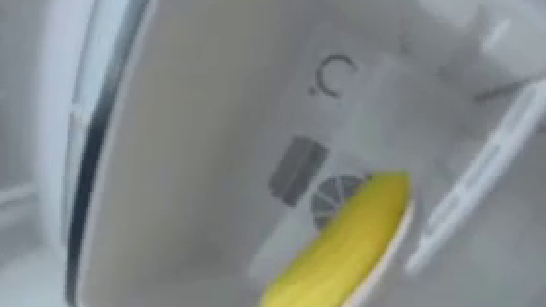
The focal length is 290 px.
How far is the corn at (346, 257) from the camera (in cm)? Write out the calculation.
Actual span ≈ 4.6 cm
Endpoints: (319, 234), (369, 278)
Span in the image = √((369 - 319)² + (278 - 234)²) = 67 px
Depth = focal length · actual span / span in the image = 290 · 4.6 / 67 = 19.9 cm
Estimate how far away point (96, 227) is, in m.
0.201
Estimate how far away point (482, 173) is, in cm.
13.0
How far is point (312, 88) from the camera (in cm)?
31.3
